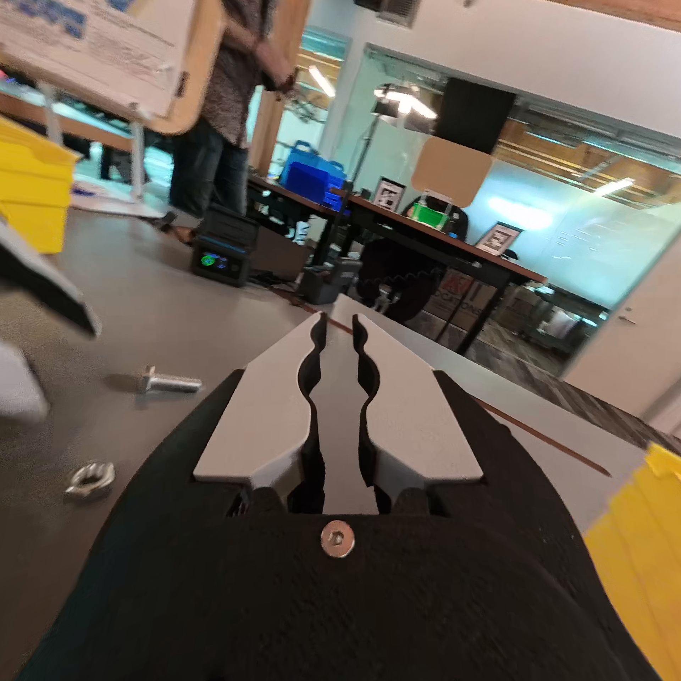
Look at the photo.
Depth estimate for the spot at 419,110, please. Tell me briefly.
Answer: In this image, the depth of the spot at 419,110 is roughly 142.0 cm.
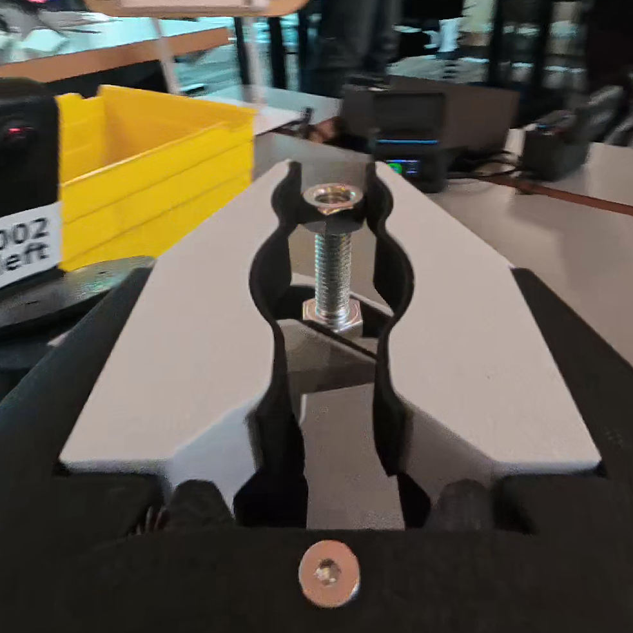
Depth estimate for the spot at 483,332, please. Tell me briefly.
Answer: In this image, the depth of the spot at 483,332 is roughly 8.3 cm.
